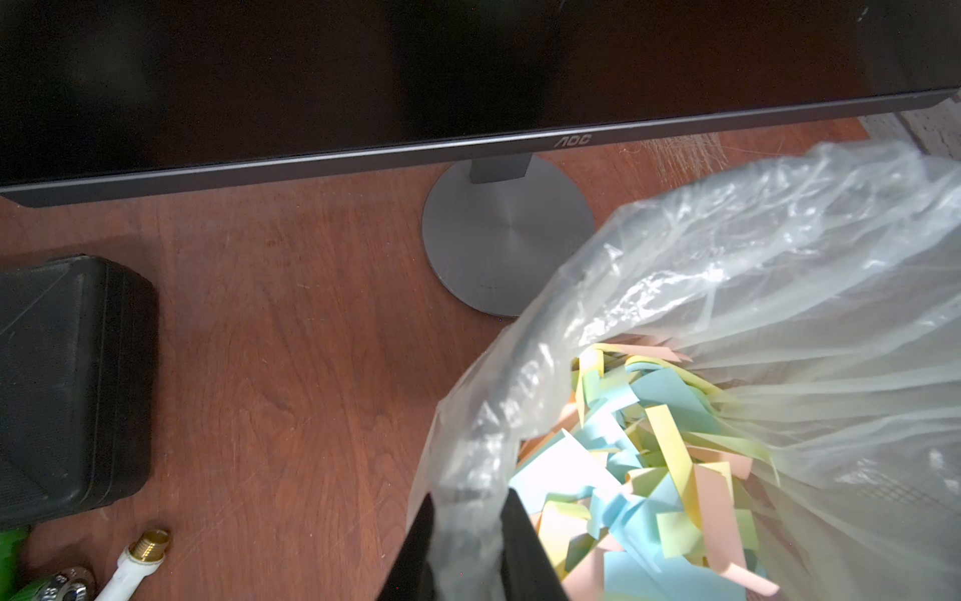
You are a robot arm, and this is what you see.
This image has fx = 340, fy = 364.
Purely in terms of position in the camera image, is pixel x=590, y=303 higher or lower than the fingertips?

Higher.

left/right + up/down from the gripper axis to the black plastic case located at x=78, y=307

30.1 cm to the left, 2.9 cm down.

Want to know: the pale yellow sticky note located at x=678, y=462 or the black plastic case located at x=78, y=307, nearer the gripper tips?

The pale yellow sticky note.

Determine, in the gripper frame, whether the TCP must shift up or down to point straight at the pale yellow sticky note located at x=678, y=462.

Down.

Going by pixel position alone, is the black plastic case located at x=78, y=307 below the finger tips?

No.

